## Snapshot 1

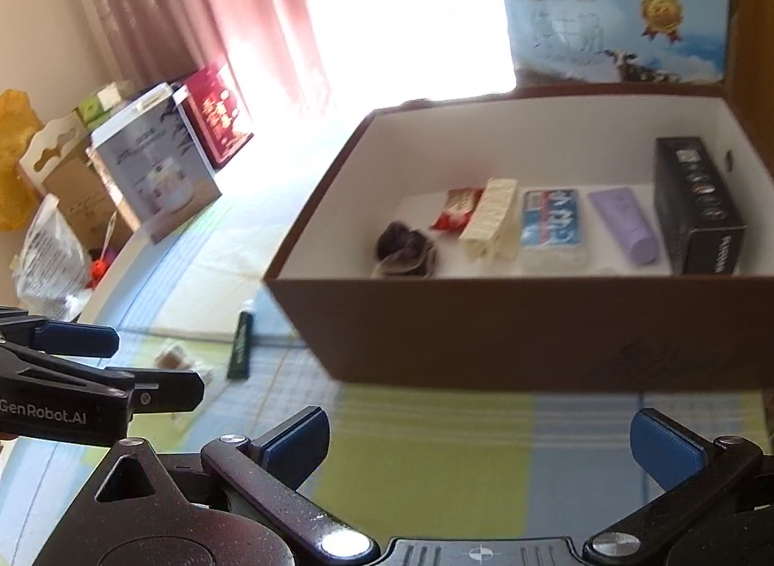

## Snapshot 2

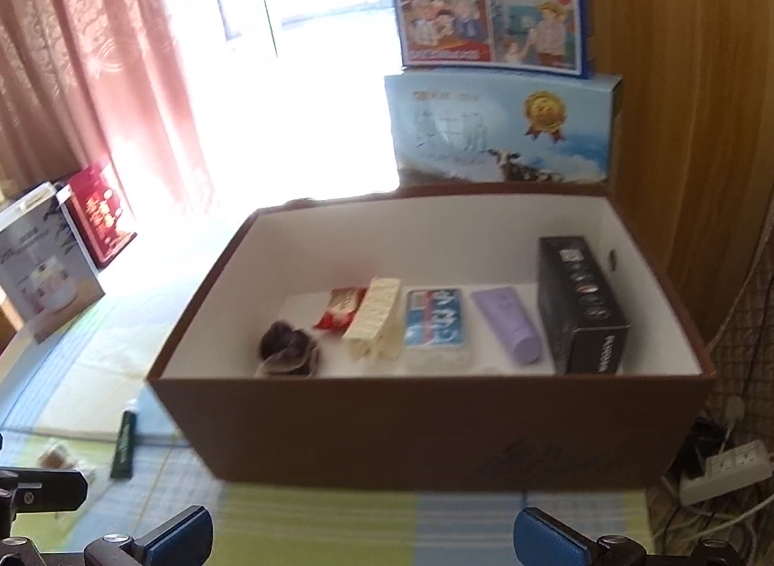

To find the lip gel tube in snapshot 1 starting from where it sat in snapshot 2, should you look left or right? right
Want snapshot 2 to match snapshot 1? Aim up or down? down
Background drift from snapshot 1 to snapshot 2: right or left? left
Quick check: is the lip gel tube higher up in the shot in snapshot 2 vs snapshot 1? no
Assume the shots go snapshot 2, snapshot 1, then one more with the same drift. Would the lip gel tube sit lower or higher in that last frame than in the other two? higher
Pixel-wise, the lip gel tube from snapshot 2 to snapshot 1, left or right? right
